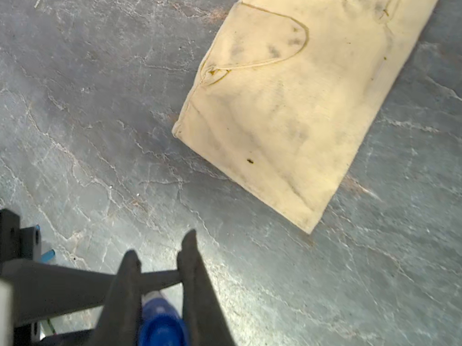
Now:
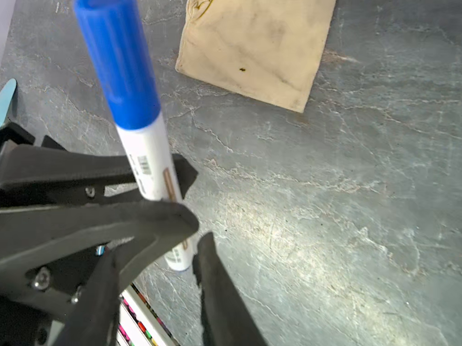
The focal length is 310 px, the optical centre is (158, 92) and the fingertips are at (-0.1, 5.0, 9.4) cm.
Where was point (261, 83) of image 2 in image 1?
[270, 185]
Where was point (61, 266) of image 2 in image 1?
out of view
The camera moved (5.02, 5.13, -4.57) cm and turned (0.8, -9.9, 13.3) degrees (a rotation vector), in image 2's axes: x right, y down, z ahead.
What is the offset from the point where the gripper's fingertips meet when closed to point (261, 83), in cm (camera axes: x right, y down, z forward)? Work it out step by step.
In image 1: (270, 185)
Lens distortion: small
Without the rotation = (270, 185) rotated by (-0.8, 9.9, -13.3) degrees = (357, 161)
Shift in x = 357 - 261 = 96 px
Pixels from centre = 357 - 158 = 199 px
Depth = (focal length * move right - pixels from centre * move ahead) / shift = (310 * 5.02 - 199 * (-4.57)) / 96 = (1556.2 - (-909.43)) / 96 = 2465.63 / 96 = 25.7 cm
Right of the camera = (x - centre x) * depth / focal length = (261 - 158) * 25.7 / 310 = 8.5 cm
Down from the camera = (y - centre y) * depth / focal length = (83 - 92) * 25.7 / 310 = -0.7 cm
Offset = (right, down, depth) - fingertips = (8.5, -0.7, 25.7) - (-0.1, 5.0, 9.4) = (8.6, -5.7, 16.3) cm
Between the fingers? no
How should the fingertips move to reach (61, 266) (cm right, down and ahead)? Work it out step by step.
In image 1: out of view, so can't triangulate
Depth by eye ≈ 12.5 cm
Right of the camera ≈ -3.9 cm
Down from the camera ≈ 6.6 cm
Offset = (right, down, depth) - fingertips = (-3.9, 6.6, 12.5) - (-0.1, 5.0, 9.4) = (-3.8, 1.6, 3.1) cm
Between the fingers? no
